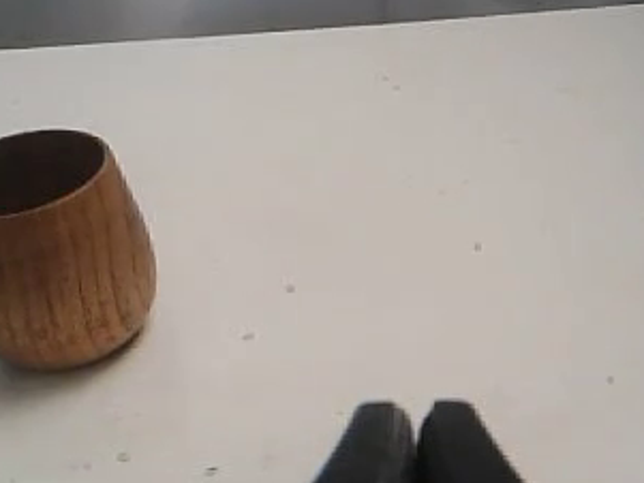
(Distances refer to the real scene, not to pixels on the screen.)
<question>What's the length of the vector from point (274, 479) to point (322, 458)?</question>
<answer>0.7 inches</answer>
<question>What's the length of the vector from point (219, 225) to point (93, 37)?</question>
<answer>18.3 inches</answer>
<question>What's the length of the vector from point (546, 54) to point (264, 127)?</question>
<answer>6.8 inches</answer>
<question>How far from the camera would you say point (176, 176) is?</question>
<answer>21.4 inches</answer>
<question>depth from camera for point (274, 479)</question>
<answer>14.2 inches</answer>
